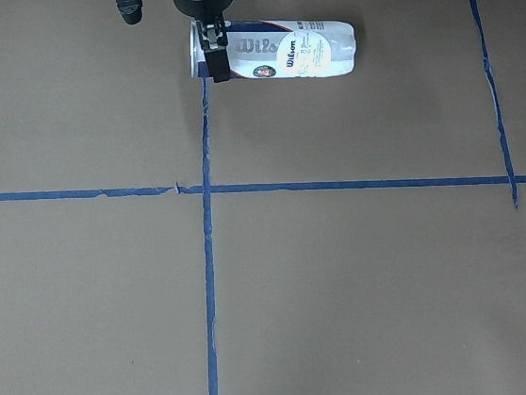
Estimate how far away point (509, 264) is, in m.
0.81
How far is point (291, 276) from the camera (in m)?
0.79
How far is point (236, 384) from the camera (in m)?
0.74
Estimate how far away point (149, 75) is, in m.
0.89
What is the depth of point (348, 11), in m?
0.96
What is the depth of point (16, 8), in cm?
92.8
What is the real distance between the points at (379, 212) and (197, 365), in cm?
29.1
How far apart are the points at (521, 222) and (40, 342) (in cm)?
61.1
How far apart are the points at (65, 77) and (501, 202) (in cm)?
60.3
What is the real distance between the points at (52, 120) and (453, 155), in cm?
53.7
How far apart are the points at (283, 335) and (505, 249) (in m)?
0.30
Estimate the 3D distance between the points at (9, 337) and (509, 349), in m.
0.58
